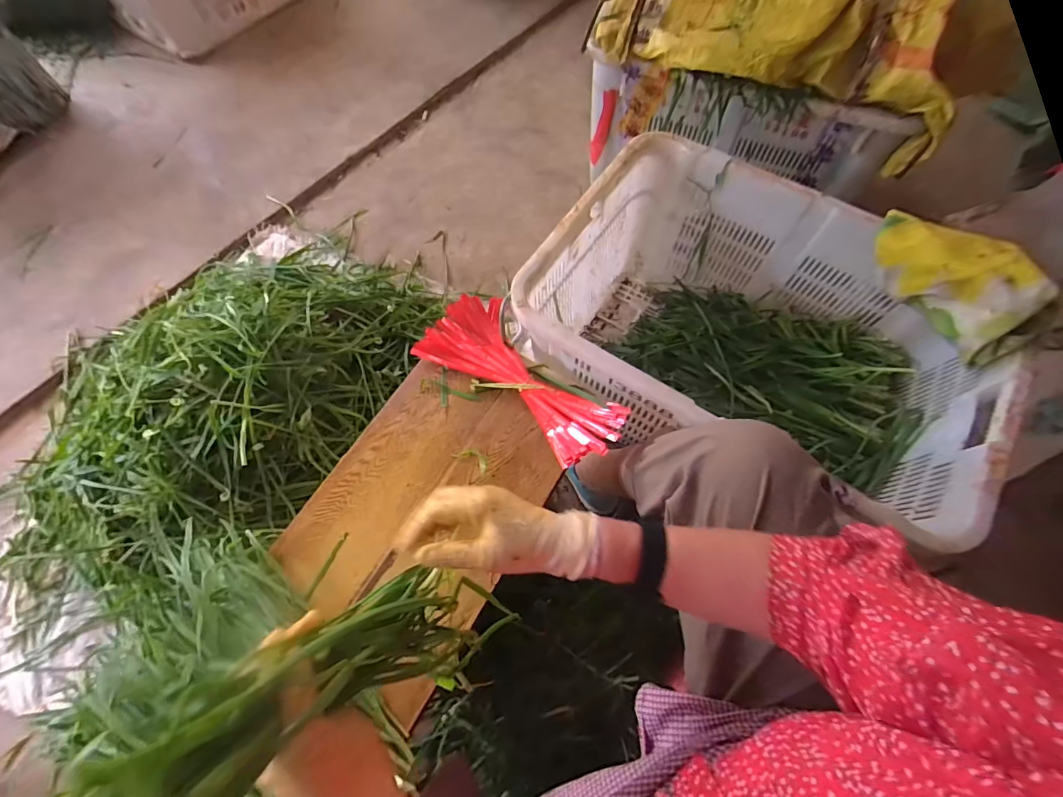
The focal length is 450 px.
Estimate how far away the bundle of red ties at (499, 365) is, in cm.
72.1
